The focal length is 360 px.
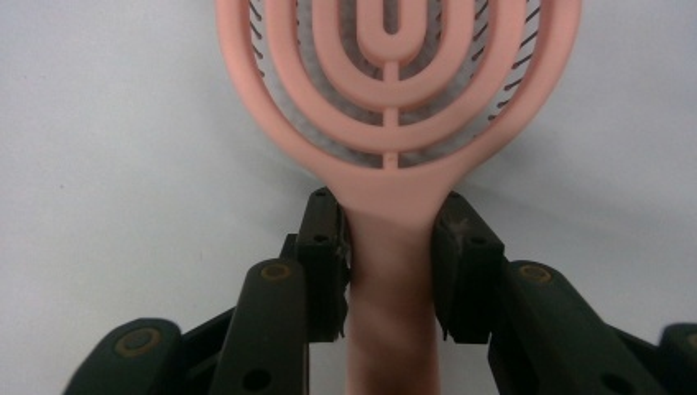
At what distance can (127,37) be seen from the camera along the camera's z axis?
10.3 cm

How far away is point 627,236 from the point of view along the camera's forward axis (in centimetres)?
10.9

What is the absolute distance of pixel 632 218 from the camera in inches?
4.29

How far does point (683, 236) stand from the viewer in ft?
0.359

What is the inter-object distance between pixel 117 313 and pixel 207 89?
0.242 feet

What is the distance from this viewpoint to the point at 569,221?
10.9cm

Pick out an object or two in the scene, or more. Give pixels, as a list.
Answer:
- pink hairbrush (395, 107)

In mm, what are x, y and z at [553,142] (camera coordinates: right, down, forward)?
(62, -16, 107)

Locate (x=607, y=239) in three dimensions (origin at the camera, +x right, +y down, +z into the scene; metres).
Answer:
(0.080, 0.013, 0.110)

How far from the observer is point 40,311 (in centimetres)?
10.9

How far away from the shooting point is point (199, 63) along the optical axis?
0.104 m

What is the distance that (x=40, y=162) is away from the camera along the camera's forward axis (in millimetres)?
105

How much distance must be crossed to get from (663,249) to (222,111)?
0.141m

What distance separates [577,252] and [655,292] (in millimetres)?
28
